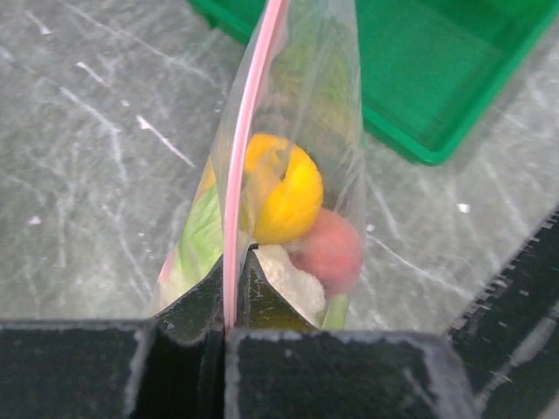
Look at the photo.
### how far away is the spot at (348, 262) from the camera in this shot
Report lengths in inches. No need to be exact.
11

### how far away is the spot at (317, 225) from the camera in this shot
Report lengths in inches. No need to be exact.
10

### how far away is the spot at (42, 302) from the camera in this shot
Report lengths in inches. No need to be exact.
17

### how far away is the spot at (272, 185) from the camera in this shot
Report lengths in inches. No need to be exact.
9

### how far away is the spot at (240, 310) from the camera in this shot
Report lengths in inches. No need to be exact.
3

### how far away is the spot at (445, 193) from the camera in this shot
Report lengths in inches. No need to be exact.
17

